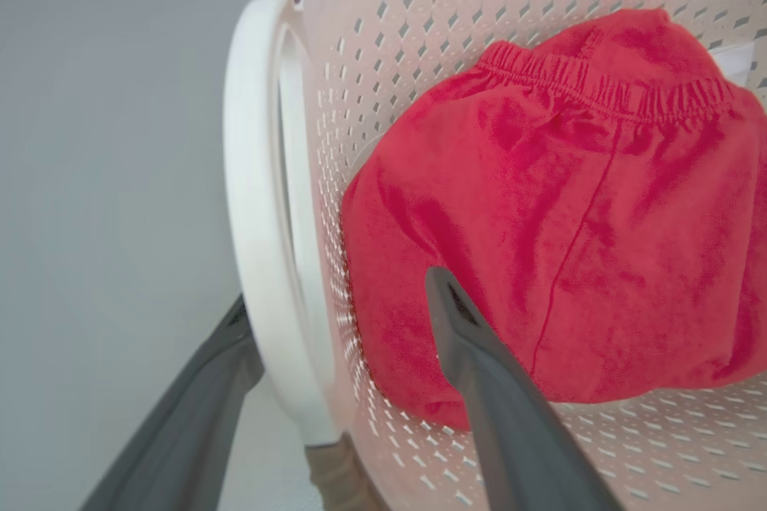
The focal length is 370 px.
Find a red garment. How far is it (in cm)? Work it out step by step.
Pixel: (579, 177)
Endpoints: (550, 38), (610, 399)
Size in pixels = sqrt((610 - 550)^2 + (399 - 38)^2) = 366 px
True size ≈ 17.3 cm
Distance from the camera = focal length * true size / size in pixels = 370 * 17.3 / 366 = 17.5 cm
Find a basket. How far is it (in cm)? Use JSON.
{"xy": [706, 455], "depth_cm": 13.3}
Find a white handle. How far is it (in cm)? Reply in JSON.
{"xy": [290, 319], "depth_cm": 6.8}
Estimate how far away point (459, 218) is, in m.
0.169
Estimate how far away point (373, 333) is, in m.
0.180
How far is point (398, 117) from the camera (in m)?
0.200
